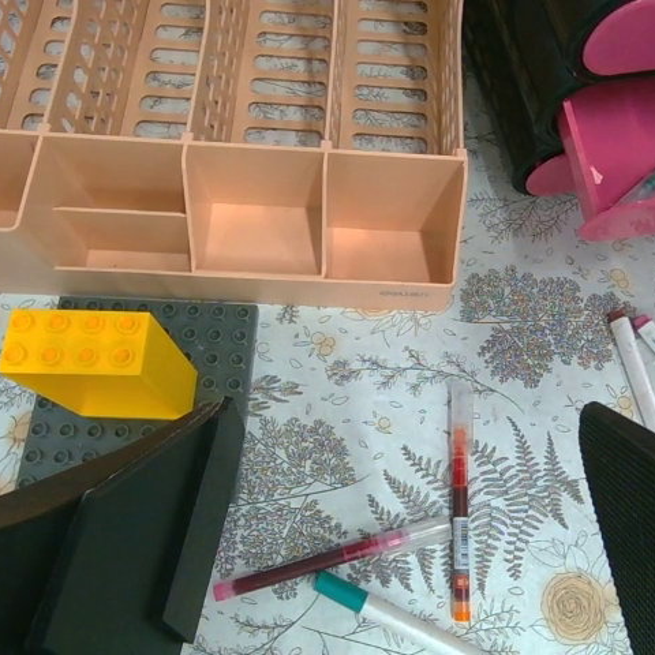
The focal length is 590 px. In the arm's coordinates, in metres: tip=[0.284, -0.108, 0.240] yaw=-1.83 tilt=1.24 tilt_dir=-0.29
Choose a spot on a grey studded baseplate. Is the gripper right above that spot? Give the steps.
Grey studded baseplate: at (209, 328)
Spot straight below the gripper: (374, 496)
Error right in the image ≈ -0.110 m
Error up in the image ≈ 0.103 m
Image right, in the arm's axes = (cos(yaw), sin(yaw)) = (cos(-1.83), sin(-1.83)) = (-0.256, -0.967)
Image up, in the arm's axes = (-sin(yaw), cos(yaw)) = (0.967, -0.256)
Move = error right * image right + error up * image up = -0.110 * (-0.256, -0.967) + 0.103 * (0.967, -0.256) = (0.128, 0.080) m
New position = tip + move = (0.284, -0.108) + (0.128, 0.080) = (0.412, -0.028) m
Distance to move = sqrt(0.128^2 + 0.080^2) = 0.151 m
Lined up (within 0.02 m)? 0.151 >= 0.02, so no
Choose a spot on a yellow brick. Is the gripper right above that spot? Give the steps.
Yellow brick: at (100, 360)
Spot straight below the gripper: (374, 496)
Error right in the image ≈ -0.131 m
Error up in the image ≈ 0.048 m
Image right, in the arm's axes = (cos(yaw), sin(yaw)) = (cos(-1.83), sin(-1.83)) = (-0.256, -0.967)
Image up, in the arm's axes = (-sin(yaw), cos(yaw)) = (0.967, -0.256)
Move = error right * image right + error up * image up = -0.131 * (-0.256, -0.967) + 0.048 * (0.967, -0.256) = (0.080, 0.114) m
New position = tip + move = (0.284, -0.108) + (0.080, 0.114) = (0.364, 0.006) m
Distance to move = sqrt(0.080^2 + 0.114^2) = 0.139 m
Lined up (within 0.02 m)? 0.139 >= 0.02, so no
